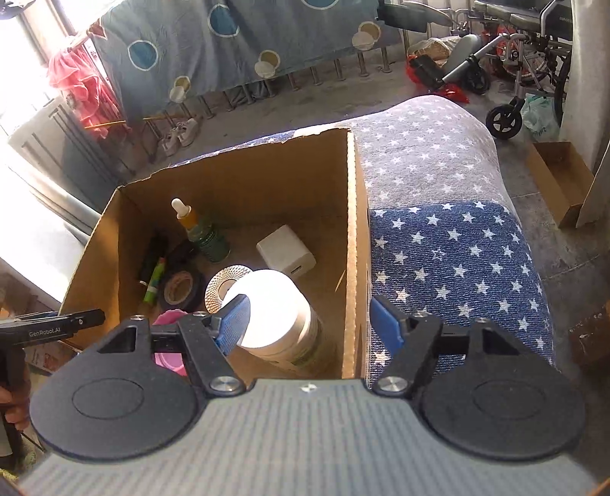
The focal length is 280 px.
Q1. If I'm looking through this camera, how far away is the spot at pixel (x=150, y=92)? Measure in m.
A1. 1.54 meters

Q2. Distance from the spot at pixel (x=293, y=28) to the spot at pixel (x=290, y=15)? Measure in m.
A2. 0.08 meters

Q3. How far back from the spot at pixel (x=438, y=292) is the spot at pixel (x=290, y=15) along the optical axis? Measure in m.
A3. 0.94 meters

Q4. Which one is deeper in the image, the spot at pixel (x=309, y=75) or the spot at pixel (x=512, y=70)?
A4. the spot at pixel (x=309, y=75)

